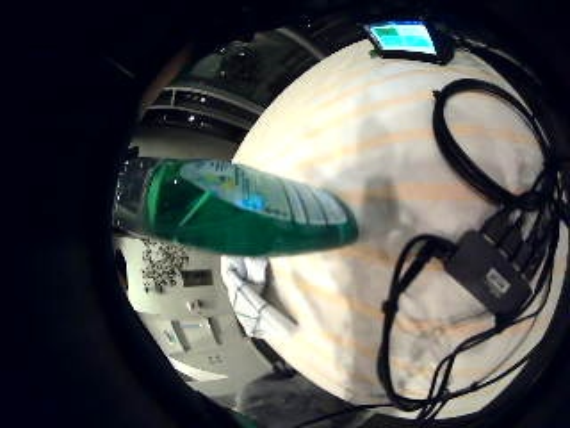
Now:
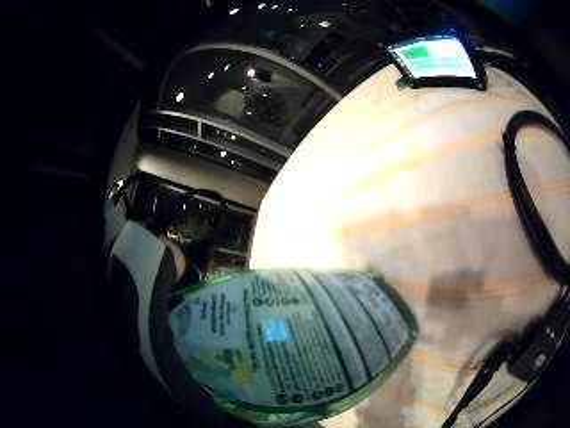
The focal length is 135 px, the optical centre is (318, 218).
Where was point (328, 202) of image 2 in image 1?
[295, 145]
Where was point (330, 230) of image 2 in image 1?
[295, 166]
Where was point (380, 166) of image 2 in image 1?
[337, 114]
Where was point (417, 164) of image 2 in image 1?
[364, 111]
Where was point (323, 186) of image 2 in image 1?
[292, 133]
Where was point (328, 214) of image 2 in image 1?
[294, 154]
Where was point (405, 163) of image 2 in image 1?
[355, 110]
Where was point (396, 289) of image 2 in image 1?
[342, 197]
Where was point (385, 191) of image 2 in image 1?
[338, 131]
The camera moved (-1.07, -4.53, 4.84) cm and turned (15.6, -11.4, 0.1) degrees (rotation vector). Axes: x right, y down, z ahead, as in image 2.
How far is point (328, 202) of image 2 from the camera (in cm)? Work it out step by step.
Match in image 1: (295, 145)
Lens distortion: too large to triangulate
Depth by eye ≈ 22.8 cm
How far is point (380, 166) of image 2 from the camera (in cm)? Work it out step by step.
Match in image 1: (337, 114)
Lens distortion: too large to triangulate
Depth by eye ≈ 15.3 cm
